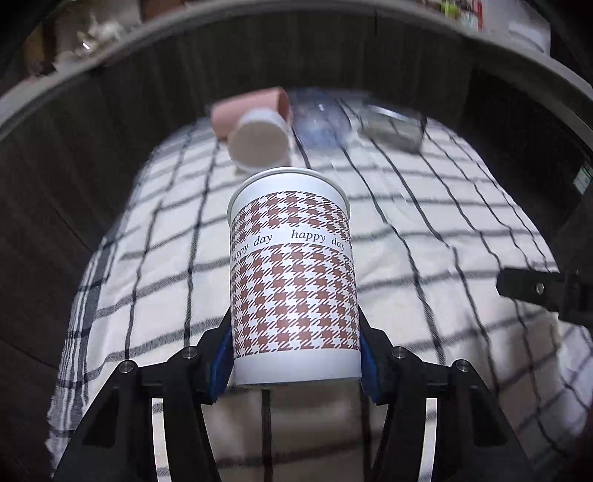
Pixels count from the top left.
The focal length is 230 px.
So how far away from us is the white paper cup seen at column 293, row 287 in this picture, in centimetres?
8
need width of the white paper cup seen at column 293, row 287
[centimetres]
5
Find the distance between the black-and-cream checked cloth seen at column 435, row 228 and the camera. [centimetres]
19
